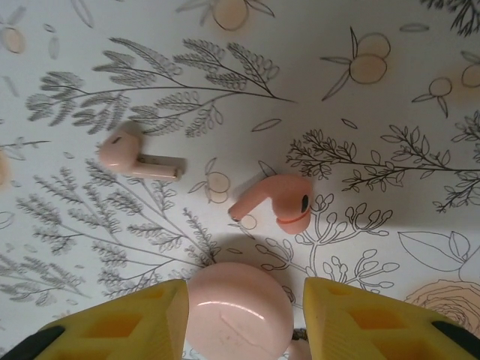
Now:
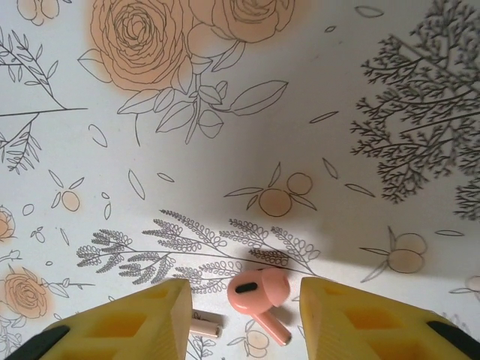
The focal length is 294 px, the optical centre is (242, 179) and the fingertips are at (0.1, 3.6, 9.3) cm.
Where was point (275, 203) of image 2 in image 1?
[230, 14]
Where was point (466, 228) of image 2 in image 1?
[431, 19]
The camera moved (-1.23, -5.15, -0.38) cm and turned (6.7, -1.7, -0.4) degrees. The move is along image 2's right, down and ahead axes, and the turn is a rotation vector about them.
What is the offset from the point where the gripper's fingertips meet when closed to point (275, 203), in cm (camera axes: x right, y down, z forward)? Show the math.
In image 1: (230, 14)
Lens distortion: small
Corrected for the turn = (230, 14) rotated by (-6.7, 1.7, 0.4) degrees = (240, 57)
Parallax in y = 57 - 203 = -146 px
Pixels from centre = 57 - 179 = -122 px
Depth = (focal length * move down - pixels from centre * move ahead) / parallax = (294 * (-5.15) - (-122) * (-0.38)) / (-146) = (-1514.1 - 46.36) / (-146) = -1560.46 / (-146) = 10.7 cm
Right of the camera = (x - centre x) * depth / focal length = (275 - 242) * 10.7 / 294 = 1.2 cm
Down from the camera = (y - centre y) * depth / focal length = (203 - 179) * 10.7 / 294 = 0.9 cm
Offset = (right, down, depth) - fingertips = (1.2, 0.9, 10.7) - (0.1, 3.6, 9.3) = (1.1, -2.7, 1.4) cm
Would closing now pinch that exact spot? no
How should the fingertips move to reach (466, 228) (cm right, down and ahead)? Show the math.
In image 1: (431, 19)
Lens distortion: small
Corrected for the turn = (431, 19) rotated by (-6.7, 1.7, 0.4) degrees = (434, 60)
Parallax in y = 60 - 228 = -168 px
Pixels from centre = 60 - 179 = -119 px
Depth = (focal length * move down - pixels from centre * move ahead) / parallax = (294 * (-5.15) - (-119) * (-0.38)) / (-168) = (-1514.1 - 45.22) / (-168) = -1559.32 / (-168) = 9.3 cm
Right of the camera = (x - centre x) * depth / focal length = (466 - 242) * 9.3 / 294 = 7.1 cm
Down from the camera = (y - centre y) * depth / focal length = (228 - 179) * 9.3 / 294 = 1.6 cm
Offset = (right, down, depth) - fingertips = (7.1, 1.6, 9.3) - (0.1, 3.6, 9.3) = (7.0, -2.0, 0.0) cm
Would closing now pinch that exact spot? no
